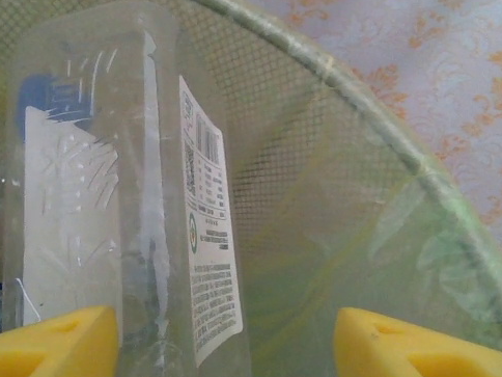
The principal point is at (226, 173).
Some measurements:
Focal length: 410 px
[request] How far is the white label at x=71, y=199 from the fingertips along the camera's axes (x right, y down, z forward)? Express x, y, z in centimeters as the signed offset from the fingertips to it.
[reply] (-4.9, -2.7, 3.4)
